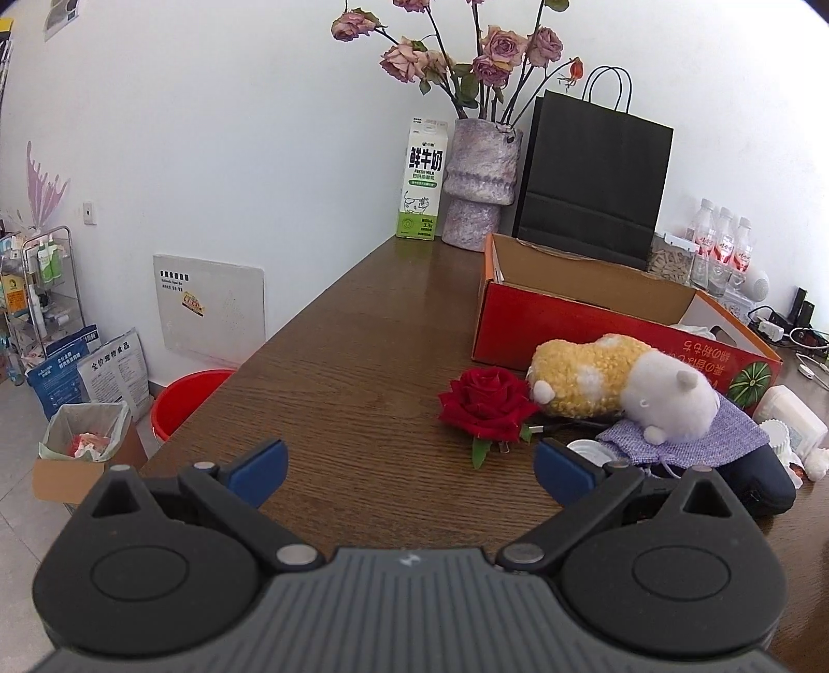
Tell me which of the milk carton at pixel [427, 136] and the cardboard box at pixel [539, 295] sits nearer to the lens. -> The cardboard box.
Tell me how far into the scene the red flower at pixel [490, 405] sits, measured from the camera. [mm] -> 227 mm.
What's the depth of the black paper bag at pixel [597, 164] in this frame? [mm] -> 575 mm.
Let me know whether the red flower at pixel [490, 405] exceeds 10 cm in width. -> Nope.
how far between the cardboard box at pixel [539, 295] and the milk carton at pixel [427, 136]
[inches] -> 19.3 in.
